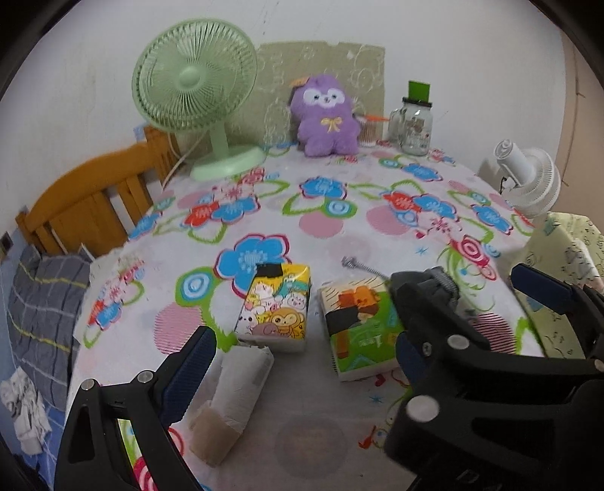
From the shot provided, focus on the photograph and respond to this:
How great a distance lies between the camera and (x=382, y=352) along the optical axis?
13.9 centimetres

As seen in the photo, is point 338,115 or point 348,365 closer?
point 348,365

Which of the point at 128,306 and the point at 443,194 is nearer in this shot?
the point at 128,306

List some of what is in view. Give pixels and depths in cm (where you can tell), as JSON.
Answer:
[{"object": "green-orange pack", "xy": [359, 332], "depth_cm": 15.1}, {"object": "white roll", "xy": [238, 385], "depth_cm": 13.6}, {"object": "yellow cartoon pack", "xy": [276, 308], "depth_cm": 17.1}, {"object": "purple plush", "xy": [327, 115], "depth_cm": 41.4}, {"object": "green desk fan", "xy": [196, 87], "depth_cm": 25.3}, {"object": "wooden chair", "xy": [94, 196]}]

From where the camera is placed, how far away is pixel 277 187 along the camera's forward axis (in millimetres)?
363

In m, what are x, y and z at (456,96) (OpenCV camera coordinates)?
(0.472, -0.523, 0.463)

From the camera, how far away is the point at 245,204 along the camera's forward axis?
33.3cm

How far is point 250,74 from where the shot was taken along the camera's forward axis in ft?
0.92

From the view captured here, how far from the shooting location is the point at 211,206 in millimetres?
339

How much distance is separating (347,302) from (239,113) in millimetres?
552

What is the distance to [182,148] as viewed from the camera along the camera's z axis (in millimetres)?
514

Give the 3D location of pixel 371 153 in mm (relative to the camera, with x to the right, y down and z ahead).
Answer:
(152, -250, 472)

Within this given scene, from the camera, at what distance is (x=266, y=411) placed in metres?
0.14

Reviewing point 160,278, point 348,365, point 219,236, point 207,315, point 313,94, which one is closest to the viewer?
point 348,365

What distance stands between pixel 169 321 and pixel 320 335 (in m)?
0.14

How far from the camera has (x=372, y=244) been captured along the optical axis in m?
0.25

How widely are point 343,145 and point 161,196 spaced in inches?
15.56

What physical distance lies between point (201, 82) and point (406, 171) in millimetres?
401
